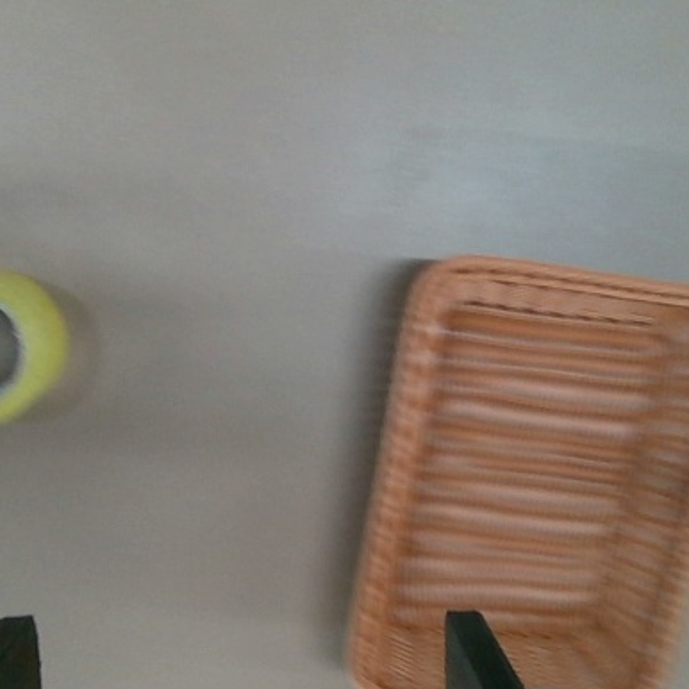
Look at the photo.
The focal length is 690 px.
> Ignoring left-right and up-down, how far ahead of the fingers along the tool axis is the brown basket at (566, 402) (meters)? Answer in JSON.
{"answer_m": 0.368}
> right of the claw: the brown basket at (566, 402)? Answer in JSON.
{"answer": true}
